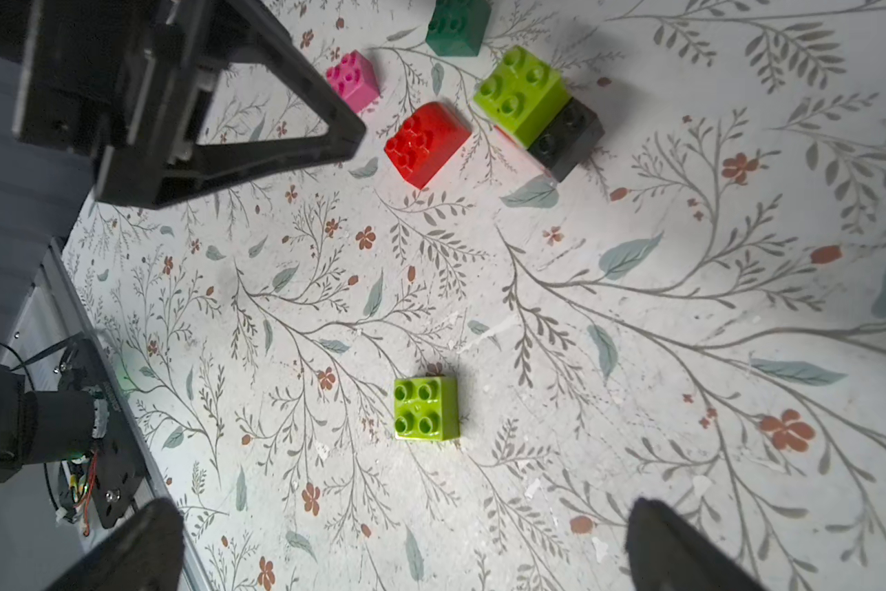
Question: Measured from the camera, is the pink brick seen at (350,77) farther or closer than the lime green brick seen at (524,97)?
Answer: Farther.

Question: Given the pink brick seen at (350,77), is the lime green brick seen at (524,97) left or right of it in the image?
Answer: Right.

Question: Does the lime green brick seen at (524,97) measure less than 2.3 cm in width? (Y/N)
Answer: N.

